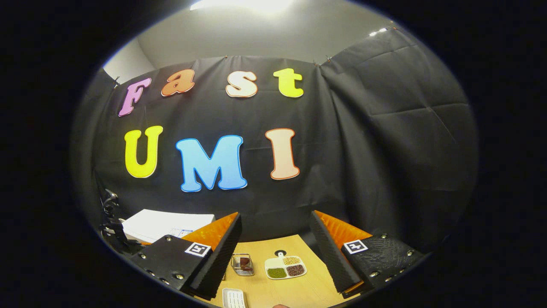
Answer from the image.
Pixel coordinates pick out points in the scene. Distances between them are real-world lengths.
Measure how far the point at (215,130) and the point at (274,63) are from each other.

70 cm

What distance is there between the point at (268,137) and the point at (247,223)?

56 cm

Which is further into the scene, the point at (344,72) or the point at (274,63)?

the point at (274,63)

Determine whether the point at (215,130) or the point at (307,67) is closer to the camera.

the point at (215,130)

So how far is the point at (344,72) from the point at (307,67)?

33 cm

In this picture, how far from the camera is the point at (268,137)?

74 cm

Say the depth of the point at (247,223).

66 cm

What's the depth of the point at (248,115) in this frame?

71 cm

